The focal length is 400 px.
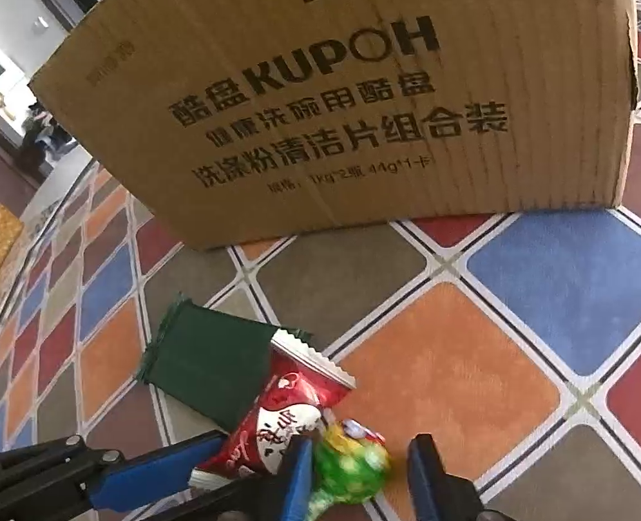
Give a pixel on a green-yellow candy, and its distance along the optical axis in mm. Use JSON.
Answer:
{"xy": [352, 469], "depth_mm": 97}

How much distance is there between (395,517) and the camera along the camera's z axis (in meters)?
0.105

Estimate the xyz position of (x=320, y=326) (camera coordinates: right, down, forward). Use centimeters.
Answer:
(0.0, 2.8, 16.6)

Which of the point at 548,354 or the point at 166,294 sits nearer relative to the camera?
the point at 548,354

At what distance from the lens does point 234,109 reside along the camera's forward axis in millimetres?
142

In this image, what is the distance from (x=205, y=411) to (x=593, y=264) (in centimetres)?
17.0

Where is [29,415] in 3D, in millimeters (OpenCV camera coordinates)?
(-257, 115, 257)

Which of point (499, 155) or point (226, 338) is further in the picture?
point (226, 338)

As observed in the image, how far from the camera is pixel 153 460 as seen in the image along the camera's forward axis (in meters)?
0.117

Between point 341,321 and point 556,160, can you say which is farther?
point 341,321

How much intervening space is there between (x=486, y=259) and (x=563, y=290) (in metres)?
0.034

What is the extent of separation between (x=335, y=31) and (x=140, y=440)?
0.200 metres

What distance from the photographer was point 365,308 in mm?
161

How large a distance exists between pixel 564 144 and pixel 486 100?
3.3 centimetres

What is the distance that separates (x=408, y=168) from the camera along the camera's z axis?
5.90 inches

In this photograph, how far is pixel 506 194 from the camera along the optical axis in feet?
0.481

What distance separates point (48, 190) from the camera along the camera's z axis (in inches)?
31.32

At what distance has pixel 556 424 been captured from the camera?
0.100 m
